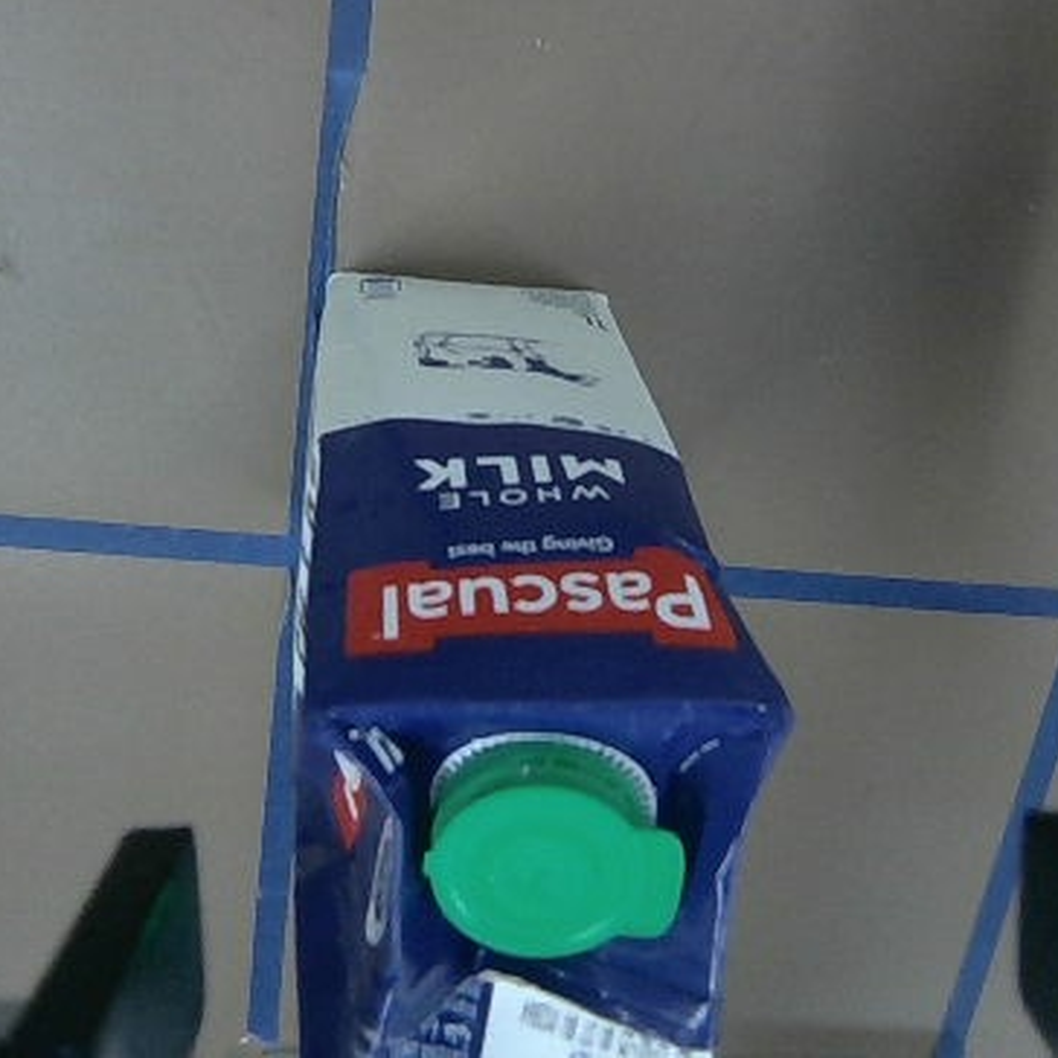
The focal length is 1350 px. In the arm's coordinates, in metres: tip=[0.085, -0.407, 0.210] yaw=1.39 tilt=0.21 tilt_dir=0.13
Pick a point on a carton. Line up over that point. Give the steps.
Carton: pixel (527, 626)
Spot straight below the gripper: (568, 702)
Error right in the picture ≈ -0.005 m
Error up in the picture ≈ 0.004 m
Picture right, in the arm's axes = (cos(yaw), sin(yaw)) = (cos(1.39), sin(1.39)) = (0.180, 0.984)
Picture up, in the arm's axes = (-sin(yaw), cos(yaw)) = (-0.984, 0.180)
Move = error right × picture right + error up × picture up = -0.005 × (0.180, 0.984) + 0.004 × (-0.984, 0.180) = (-0.005, -0.004) m
New position = tip + move = (0.085, -0.407) + (-0.005, -0.004) = (0.080, -0.411) m
Length of the move = √((-0.005)² + (-0.004)²) = 0.006 m
Already lined up (within 0.02 m)? 0.006 < 0.02, so yes
